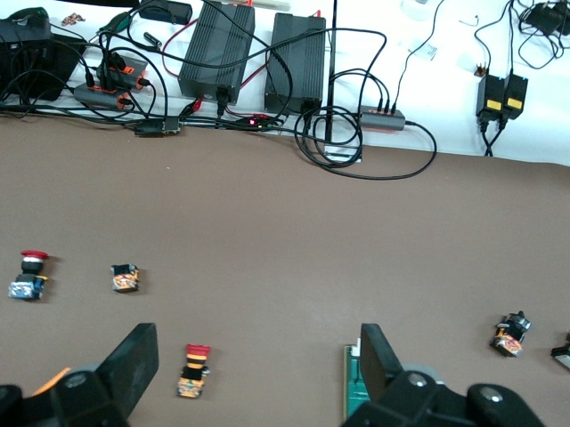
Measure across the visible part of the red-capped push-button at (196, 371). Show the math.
True size ≈ 3.5 cm
Edges: (184, 369), (206, 374)
Size in pixels = √((206 − 184)² + (374 − 369)²) = 23 px
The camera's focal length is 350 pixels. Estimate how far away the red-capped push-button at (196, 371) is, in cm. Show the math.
Depth = focal length × true size ÷ size in pixels = 350 × 3.5 ÷ 23 = 53.3 cm
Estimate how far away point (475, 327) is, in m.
0.598
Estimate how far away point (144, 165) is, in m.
0.679
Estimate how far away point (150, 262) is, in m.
0.607
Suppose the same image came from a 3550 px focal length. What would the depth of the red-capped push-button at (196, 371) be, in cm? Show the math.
Depth = focal length × true size ÷ size in pixels = 3550 × 3.5 ÷ 23 = 540.2 cm
